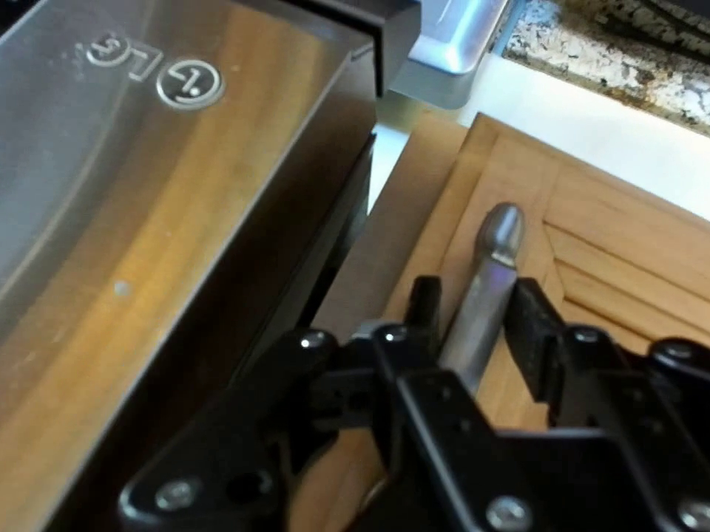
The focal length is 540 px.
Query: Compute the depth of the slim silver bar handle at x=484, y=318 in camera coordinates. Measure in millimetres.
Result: approx. 166 millimetres
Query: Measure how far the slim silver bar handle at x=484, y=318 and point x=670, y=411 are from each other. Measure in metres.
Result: approx. 0.077 metres
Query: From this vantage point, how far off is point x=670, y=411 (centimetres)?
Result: approx. 9.1 centimetres
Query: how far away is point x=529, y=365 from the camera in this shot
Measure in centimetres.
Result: approx. 14.3 centimetres
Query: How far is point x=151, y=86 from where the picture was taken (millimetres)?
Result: approx. 150 millimetres
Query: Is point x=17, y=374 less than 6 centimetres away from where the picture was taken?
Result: no
